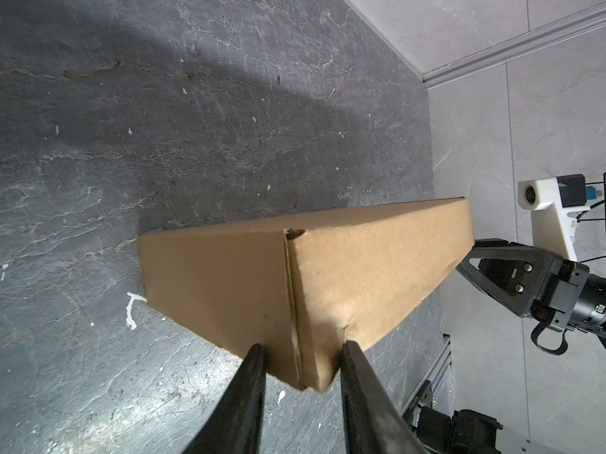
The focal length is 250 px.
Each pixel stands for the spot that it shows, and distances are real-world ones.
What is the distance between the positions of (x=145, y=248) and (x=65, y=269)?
44 millimetres

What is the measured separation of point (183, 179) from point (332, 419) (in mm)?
346

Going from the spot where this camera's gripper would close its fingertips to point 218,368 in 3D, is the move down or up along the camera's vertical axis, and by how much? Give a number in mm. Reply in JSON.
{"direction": "down", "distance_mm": 72}

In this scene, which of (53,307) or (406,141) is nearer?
(53,307)

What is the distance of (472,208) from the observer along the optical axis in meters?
0.72

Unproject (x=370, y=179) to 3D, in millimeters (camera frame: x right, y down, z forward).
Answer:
(120, -80, 451)

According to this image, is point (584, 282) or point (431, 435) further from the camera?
point (431, 435)

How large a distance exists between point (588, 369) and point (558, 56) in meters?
0.68

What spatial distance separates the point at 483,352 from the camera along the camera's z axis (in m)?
0.73

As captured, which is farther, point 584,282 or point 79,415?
point 584,282

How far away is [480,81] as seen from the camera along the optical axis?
2.218 feet

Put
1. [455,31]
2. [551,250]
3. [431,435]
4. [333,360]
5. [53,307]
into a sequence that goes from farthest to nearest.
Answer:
[455,31] → [431,435] → [551,250] → [53,307] → [333,360]

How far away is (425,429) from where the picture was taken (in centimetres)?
52.6

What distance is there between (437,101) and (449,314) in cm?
60.2

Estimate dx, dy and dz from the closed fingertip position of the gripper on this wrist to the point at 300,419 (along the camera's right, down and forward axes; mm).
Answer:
(-3, 165, 215)

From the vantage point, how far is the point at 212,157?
0.23 m

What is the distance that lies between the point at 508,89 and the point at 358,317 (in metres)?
0.82

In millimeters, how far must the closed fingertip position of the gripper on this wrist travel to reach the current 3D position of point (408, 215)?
99

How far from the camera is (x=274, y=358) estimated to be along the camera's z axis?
0.310 ft

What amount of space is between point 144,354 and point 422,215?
0.22m

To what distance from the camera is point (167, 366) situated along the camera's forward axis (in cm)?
20.4

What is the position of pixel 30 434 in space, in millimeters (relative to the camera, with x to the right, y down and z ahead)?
(-156, 111, 152)

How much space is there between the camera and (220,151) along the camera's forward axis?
0.780 ft

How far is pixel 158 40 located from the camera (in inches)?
7.79

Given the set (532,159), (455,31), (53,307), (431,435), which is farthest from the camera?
(532,159)

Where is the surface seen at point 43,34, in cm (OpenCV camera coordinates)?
(-15.9, -11.0, 15.1)

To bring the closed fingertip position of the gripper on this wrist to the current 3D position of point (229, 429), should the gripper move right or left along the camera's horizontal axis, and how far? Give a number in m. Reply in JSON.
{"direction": "left", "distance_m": 0.017}
